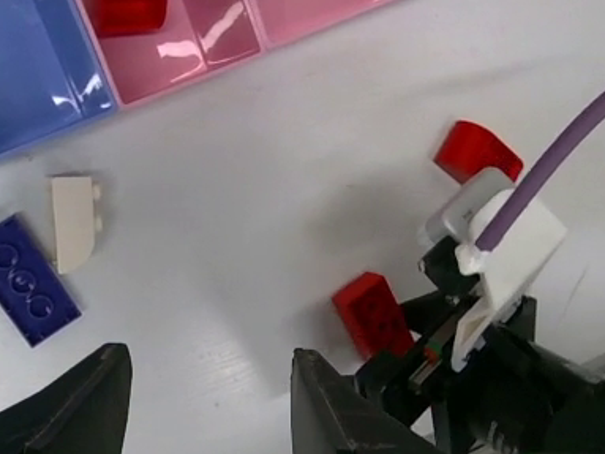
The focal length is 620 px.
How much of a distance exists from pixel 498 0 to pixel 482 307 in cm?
24.8

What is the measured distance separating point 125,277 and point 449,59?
0.254 meters

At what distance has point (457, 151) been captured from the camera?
0.425 meters

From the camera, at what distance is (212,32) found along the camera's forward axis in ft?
1.069

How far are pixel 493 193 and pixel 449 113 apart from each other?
17.6 centimetres

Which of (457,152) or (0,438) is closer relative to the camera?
(0,438)

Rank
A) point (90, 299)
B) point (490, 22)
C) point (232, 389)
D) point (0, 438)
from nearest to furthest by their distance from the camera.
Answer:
point (0, 438)
point (90, 299)
point (232, 389)
point (490, 22)

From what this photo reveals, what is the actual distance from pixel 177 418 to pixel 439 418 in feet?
0.508

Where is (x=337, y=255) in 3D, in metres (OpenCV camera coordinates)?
(0.021, 0.019, 0.406)

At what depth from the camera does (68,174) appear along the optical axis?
1.051 ft

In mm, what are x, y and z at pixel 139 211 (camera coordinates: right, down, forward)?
(-91, -9, 341)

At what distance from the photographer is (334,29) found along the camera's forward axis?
38.8cm

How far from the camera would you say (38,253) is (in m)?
0.305

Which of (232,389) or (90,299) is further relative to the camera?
(232,389)

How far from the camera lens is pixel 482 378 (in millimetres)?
309

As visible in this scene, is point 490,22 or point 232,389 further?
point 490,22

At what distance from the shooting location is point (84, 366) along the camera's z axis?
0.391ft

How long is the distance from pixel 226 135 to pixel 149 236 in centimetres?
7.3

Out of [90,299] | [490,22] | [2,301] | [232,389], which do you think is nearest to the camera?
[2,301]

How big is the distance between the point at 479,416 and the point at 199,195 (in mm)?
190

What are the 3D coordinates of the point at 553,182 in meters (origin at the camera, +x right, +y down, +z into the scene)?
(0.185, -0.031, 0.489)

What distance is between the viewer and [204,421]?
372 mm

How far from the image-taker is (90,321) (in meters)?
0.333
